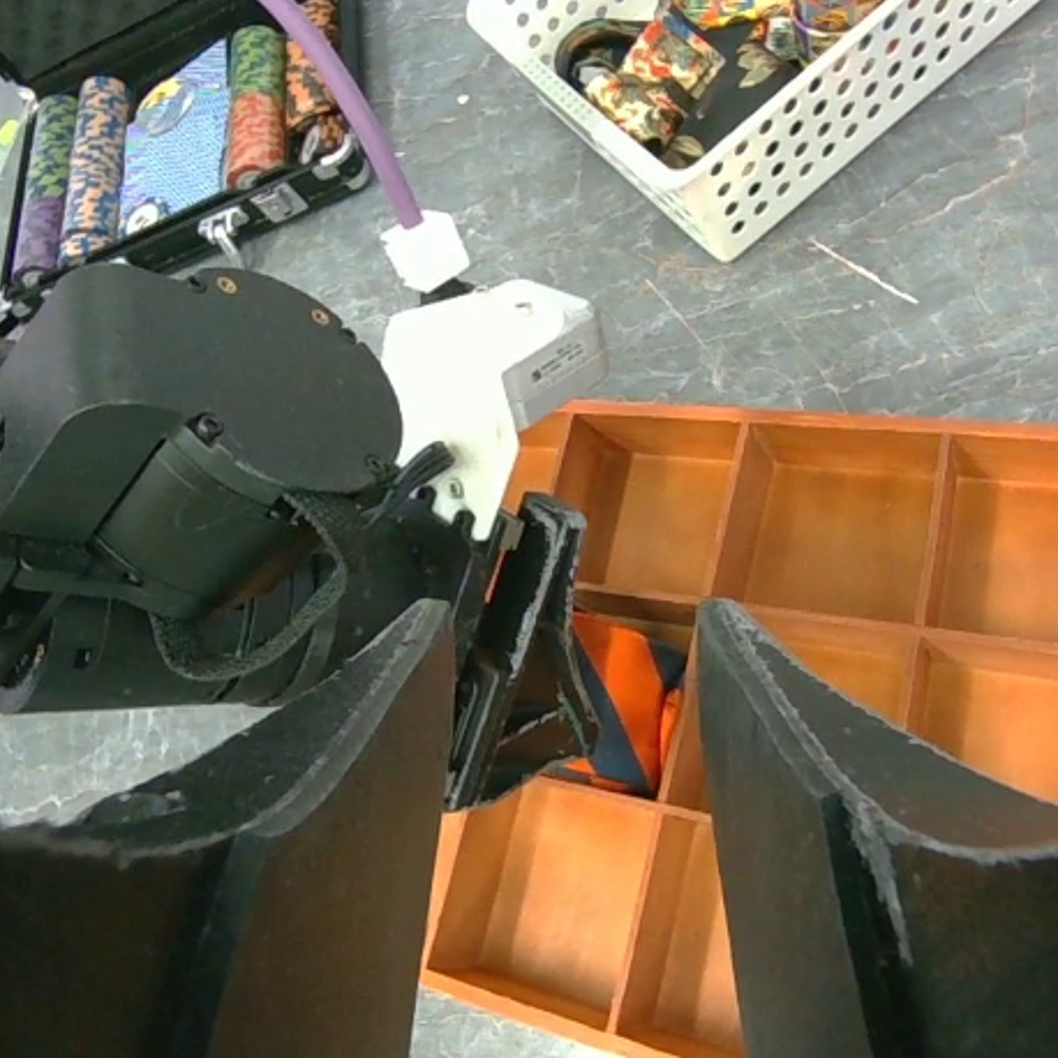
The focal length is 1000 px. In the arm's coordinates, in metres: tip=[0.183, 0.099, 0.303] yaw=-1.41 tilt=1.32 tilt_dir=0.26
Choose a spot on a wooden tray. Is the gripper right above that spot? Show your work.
Wooden tray: at (959, 555)
Where the gripper would land: (862, 822)
Gap right in the image ≈ 0.052 m
Gap up in the image ≈ 0.106 m
Image right, in the arm's axes = (cos(yaw), sin(yaw)) = (cos(-1.41), sin(-1.41)) = (0.160, -0.987)
Image up, in the arm's axes = (-sin(yaw), cos(yaw)) = (0.987, 0.160)
Move = gap right · image right + gap up · image up = 0.052 · (0.160, -0.987) + 0.106 · (0.987, 0.160) = (0.113, -0.034) m
New position = tip + move = (0.183, 0.099) + (0.113, -0.034) = (0.296, 0.065) m
Length of the move = √(0.113² + (-0.034)²) = 0.118 m
Lined up (within 0.02 m)? 0.118 ≥ 0.02, so no
